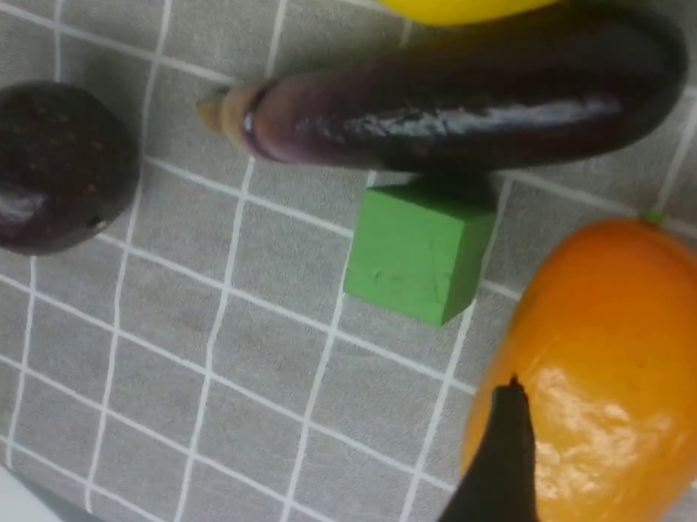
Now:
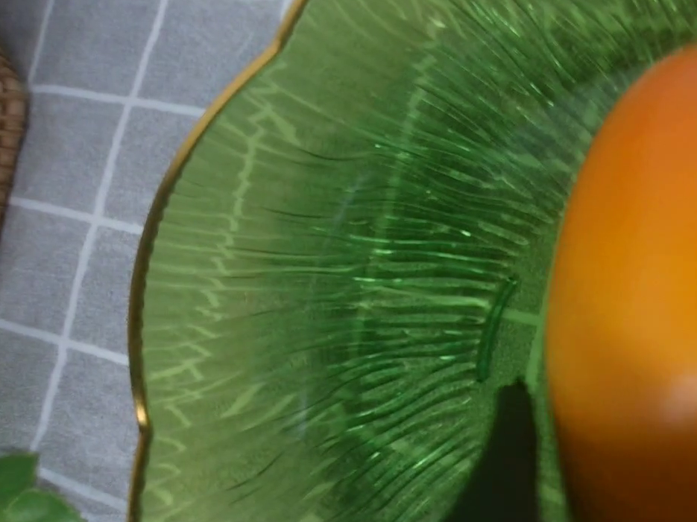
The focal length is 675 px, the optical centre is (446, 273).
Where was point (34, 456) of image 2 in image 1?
out of view
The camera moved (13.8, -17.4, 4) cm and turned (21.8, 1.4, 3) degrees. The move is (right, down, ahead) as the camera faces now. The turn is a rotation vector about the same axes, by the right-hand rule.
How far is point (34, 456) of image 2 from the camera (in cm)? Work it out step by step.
Match in image 1: out of view, so can't triangulate
Depth by eye: about 21.2 cm
